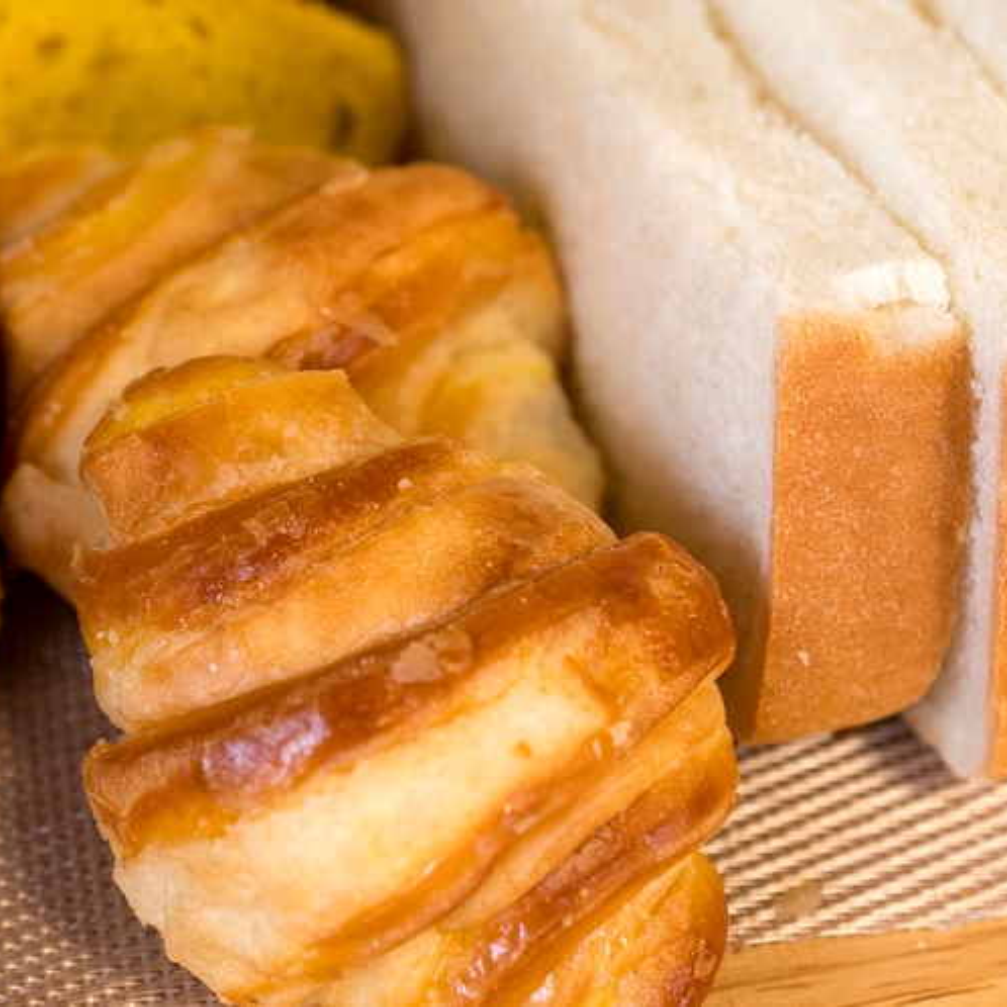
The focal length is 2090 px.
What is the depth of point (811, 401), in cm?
20.2
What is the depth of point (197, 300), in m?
0.225
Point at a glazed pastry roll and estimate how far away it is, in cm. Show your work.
Position in the image: (284, 304)
Opposite edges: (5, 322), (563, 310)
Size in the image = √((563 − 5)² + (322 − 310)²) = 558 px
Real size ≈ 6.2 cm
Distance from the camera = focal length × real size ÷ size in the image = 2090 × 6.2 ÷ 558 = 23.2 cm
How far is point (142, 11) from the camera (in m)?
0.268
